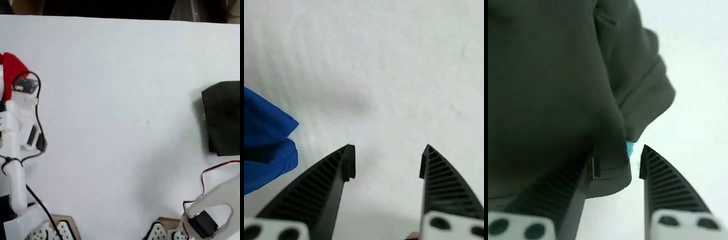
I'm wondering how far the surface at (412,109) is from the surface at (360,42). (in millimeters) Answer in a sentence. The surface at (360,42) and the surface at (412,109) are 57 mm apart.
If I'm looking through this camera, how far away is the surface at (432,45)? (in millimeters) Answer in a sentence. From the lens, the surface at (432,45) is about 143 mm away.
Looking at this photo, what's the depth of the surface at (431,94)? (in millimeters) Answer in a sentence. The camera sees the surface at (431,94) at a depth of 156 mm.
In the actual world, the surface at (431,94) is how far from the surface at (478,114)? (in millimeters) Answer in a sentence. Measured in 3D, the distance from the surface at (431,94) to the surface at (478,114) is 38 mm.
